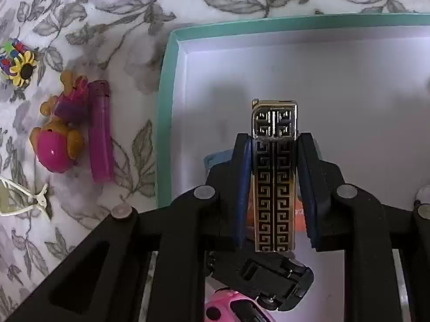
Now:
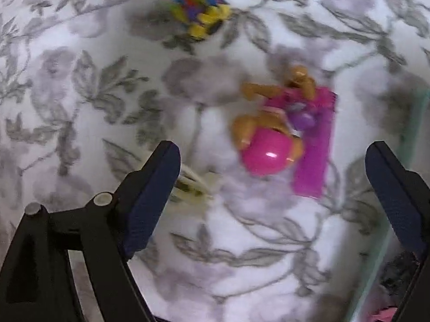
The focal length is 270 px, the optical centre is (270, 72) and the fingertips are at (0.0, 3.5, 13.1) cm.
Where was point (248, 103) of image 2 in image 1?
[45, 118]
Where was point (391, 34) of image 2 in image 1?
out of view
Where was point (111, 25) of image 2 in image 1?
out of view
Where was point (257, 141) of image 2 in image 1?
[40, 145]
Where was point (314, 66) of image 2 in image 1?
[93, 64]
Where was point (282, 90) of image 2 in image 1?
[57, 97]
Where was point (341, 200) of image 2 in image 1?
[136, 177]
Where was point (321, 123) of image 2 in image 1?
[93, 111]
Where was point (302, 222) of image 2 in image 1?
[111, 207]
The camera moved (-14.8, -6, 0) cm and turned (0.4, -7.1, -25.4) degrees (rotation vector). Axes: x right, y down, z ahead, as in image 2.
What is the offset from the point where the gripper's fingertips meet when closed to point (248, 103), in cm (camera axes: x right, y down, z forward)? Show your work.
Same point in image 1: (45, 118)
Lens distortion: too large to triangulate
Depth by eye ≈ 19.9 cm
Right of the camera = (x − centre x) × depth / focal length = (248 − 270) × 19.9 / 270 = -1.6 cm
Down from the camera = (y − centre y) × depth / focal length = (103 − 72) × 19.9 / 270 = 2.3 cm
Offset = (right, down, depth) − fingertips = (-1.6, 2.3, 19.9) − (0.0, 3.5, 13.1) = (-1.6, -1.2, 6.8) cm
Between the fingers? no
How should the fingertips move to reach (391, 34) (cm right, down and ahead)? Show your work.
Same point in image 1: out of view, so can't triangulate
Depth by eye ≈ 23.2 cm
Right of the camera ≈ 11.2 cm
Down from the camera ≈ -3.5 cm
Offset = (right, down, depth) − fingertips = (11.2, -3.5, 23.2) − (0.0, 3.5, 13.1) = (11.2, -7.0, 10.1) cm
Between the fingers? no
